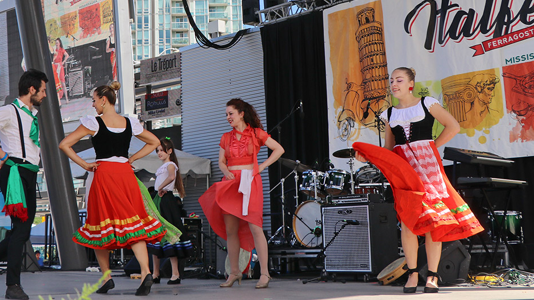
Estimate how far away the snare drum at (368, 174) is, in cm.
601.2
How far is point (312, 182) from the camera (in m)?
6.426
